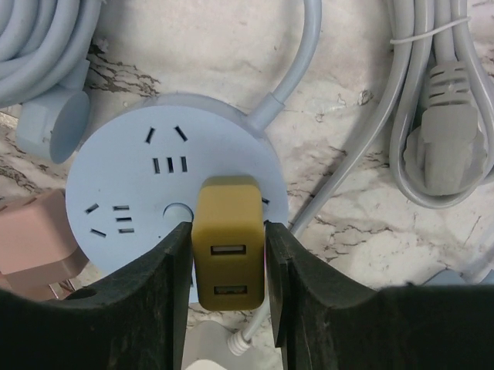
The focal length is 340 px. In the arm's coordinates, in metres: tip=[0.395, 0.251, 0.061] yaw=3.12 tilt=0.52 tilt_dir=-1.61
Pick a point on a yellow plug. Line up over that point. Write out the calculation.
Yellow plug: pixel (228, 223)
Going straight down, the gripper lands at: (231, 228)
Offset right in the image ≈ 0.000 m
Offset up in the image ≈ 0.015 m
Image right, in the arm's axes = (cos(yaw), sin(yaw)) = (cos(3.12), sin(3.12)) = (-1.000, 0.022)
Image up, in the arm's axes = (-sin(yaw), cos(yaw)) = (-0.022, -1.000)
Move = offset right * image right + offset up * image up = 0.000 * (-1.000, 0.022) + 0.015 * (-0.022, -1.000) = (0.000, -0.015) m
New position = tip + move = (0.395, 0.251) + (0.000, -0.015) = (0.395, 0.236) m
Length of the move = sqrt(0.000^2 + (-0.015)^2) = 0.015 m
Lined up to begin with (within 0.02 m)? 0.015 < 0.02, so yes
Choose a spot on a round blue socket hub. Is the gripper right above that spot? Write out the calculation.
Round blue socket hub: pixel (179, 142)
Going straight down, the gripper lands at: (231, 228)
Offset right in the image ≈ -0.023 m
Offset up in the image ≈ 0.037 m
Image right, in the arm's axes = (cos(yaw), sin(yaw)) = (cos(3.12), sin(3.12)) = (-1.000, 0.022)
Image up, in the arm's axes = (-sin(yaw), cos(yaw)) = (-0.022, -1.000)
Move = offset right * image right + offset up * image up = -0.023 * (-1.000, 0.022) + 0.037 * (-0.022, -1.000) = (0.022, -0.038) m
New position = tip + move = (0.395, 0.251) + (0.022, -0.038) = (0.417, 0.213) m
Length of the move = sqrt(0.022^2 + (-0.038)^2) = 0.044 m
Lined up (within 0.02 m)? 0.044 >= 0.02, so no
